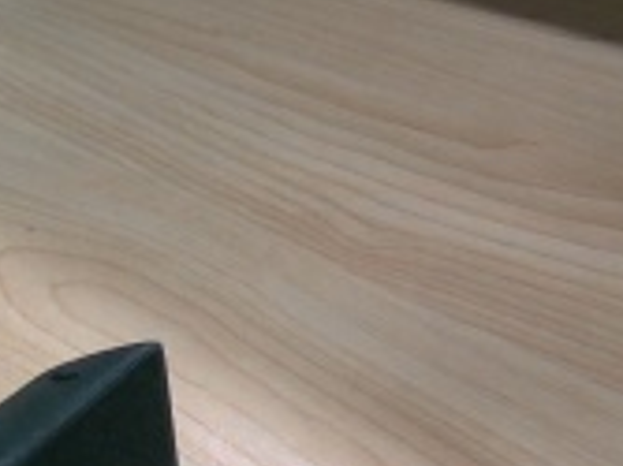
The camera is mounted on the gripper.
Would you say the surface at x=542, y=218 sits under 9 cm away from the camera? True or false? false
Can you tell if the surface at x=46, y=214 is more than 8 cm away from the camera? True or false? true
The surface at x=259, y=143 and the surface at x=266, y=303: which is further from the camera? the surface at x=259, y=143
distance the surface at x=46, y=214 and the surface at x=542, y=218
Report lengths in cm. 10.2 cm
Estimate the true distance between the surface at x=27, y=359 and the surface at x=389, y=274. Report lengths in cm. 6.4 cm
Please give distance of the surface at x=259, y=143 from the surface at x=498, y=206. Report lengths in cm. 5.9 cm
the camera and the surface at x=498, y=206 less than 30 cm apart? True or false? true
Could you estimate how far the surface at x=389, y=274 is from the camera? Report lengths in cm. 15.7 cm
